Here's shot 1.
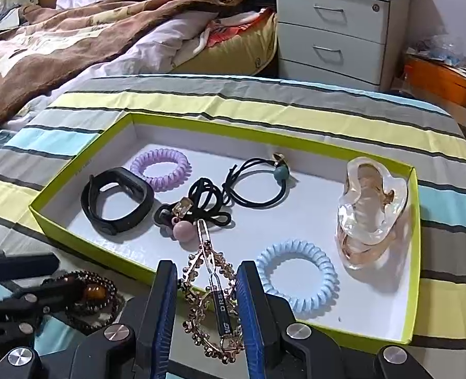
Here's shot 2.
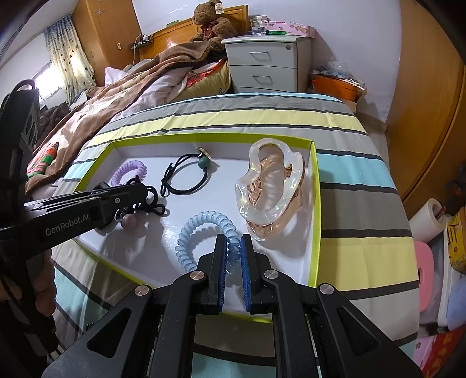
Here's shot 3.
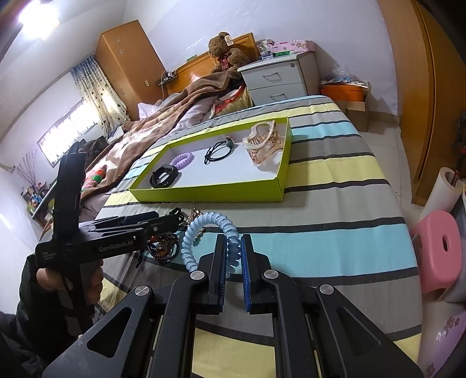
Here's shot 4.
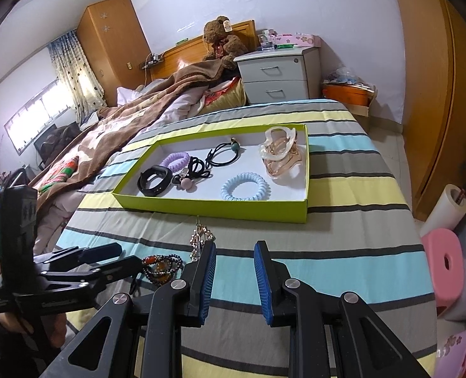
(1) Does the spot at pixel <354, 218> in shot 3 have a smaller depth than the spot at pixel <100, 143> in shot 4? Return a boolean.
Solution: true
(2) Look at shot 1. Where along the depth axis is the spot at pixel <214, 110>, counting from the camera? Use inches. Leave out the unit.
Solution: 14.5
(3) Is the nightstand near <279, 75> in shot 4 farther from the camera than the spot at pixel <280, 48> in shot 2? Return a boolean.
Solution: true
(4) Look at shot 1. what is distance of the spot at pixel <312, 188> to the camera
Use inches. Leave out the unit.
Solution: 10.3
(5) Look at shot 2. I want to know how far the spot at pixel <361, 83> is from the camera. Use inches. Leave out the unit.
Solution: 30.0
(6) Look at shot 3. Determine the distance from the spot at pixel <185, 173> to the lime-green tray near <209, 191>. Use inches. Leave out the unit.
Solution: 4.7
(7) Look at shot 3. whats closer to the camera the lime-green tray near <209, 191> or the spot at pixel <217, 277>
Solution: spot at pixel <217, 277>
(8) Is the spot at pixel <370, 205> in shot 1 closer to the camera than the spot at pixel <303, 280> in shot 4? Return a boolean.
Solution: false
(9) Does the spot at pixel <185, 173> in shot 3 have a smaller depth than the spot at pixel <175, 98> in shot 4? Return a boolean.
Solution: true
